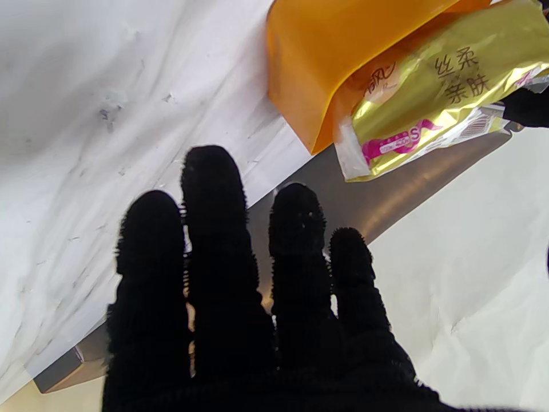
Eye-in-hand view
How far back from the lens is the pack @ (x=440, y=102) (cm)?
17.7
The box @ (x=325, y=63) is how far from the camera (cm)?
16.2
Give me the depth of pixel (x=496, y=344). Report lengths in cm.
46.6
